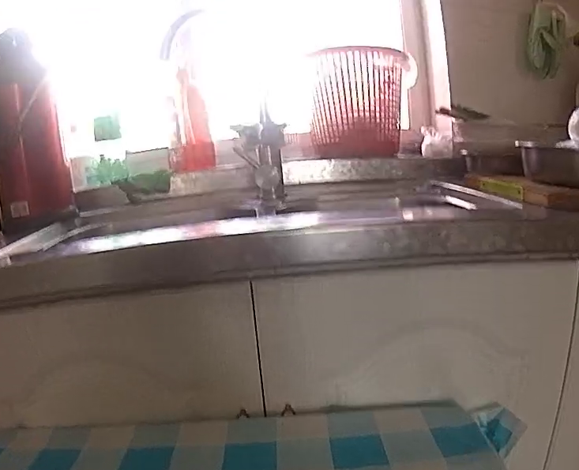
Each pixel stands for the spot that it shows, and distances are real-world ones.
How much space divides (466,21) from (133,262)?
2.978ft

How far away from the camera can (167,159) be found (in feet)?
3.506

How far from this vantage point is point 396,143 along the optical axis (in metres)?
0.990

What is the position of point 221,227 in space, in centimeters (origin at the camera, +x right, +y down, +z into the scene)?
(-7.3, -0.9, 52.6)

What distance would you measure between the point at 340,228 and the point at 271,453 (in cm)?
23.8

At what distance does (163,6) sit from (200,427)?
980 millimetres

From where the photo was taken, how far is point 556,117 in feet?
3.327

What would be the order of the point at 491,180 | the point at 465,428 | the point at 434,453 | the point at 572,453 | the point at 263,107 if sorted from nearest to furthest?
the point at 434,453 < the point at 465,428 < the point at 572,453 < the point at 491,180 < the point at 263,107

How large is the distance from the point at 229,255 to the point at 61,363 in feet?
0.796

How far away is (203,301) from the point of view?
0.512m

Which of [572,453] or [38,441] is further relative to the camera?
[572,453]

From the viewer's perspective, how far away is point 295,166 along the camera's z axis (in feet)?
3.249

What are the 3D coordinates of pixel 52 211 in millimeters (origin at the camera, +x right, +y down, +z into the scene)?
(-444, -64, 851)

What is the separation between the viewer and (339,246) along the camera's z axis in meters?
0.488

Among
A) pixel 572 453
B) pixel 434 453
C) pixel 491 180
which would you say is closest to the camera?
pixel 434 453

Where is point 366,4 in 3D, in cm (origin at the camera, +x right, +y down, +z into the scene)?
(18.9, -57.7, 109.6)

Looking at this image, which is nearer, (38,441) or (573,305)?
(38,441)

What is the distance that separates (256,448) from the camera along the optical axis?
0.468m

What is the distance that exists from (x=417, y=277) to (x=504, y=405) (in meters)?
0.219

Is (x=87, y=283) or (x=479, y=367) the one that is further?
(x=479, y=367)

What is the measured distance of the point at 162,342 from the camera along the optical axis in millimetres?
516

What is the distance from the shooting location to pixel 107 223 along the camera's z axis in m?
0.860

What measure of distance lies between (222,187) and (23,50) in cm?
50.5
